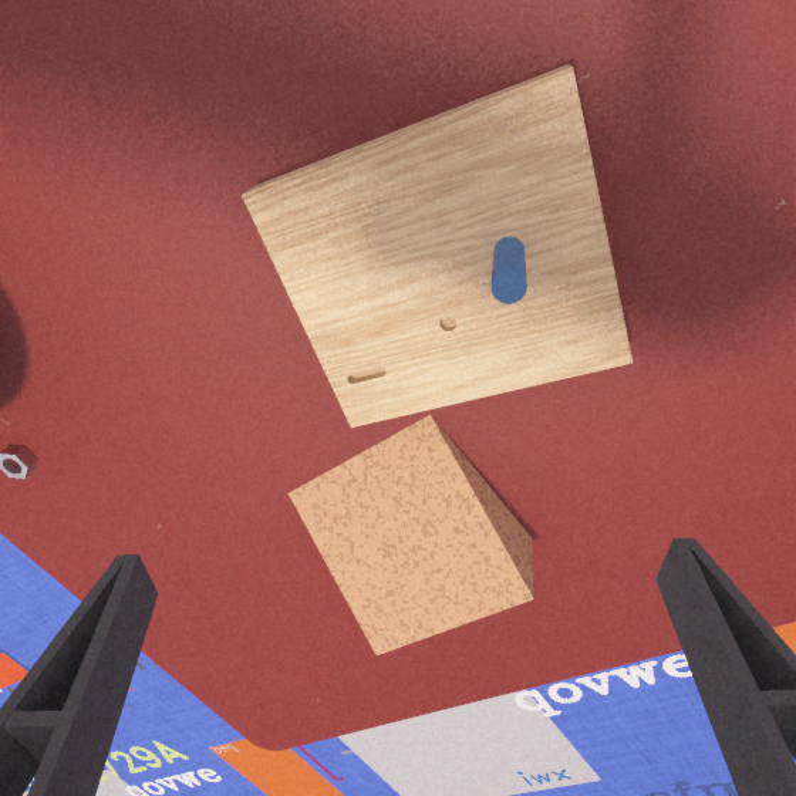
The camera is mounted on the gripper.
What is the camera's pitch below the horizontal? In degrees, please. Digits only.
57
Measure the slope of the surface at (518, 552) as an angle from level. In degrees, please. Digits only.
90
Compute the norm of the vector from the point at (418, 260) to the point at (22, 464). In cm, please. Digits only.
24.6
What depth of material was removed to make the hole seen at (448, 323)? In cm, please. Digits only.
0.4
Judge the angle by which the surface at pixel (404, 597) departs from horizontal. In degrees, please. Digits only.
24
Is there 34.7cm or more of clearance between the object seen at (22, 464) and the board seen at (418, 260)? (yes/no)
no
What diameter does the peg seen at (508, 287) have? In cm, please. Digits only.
1.1
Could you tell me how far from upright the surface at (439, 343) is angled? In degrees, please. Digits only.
90
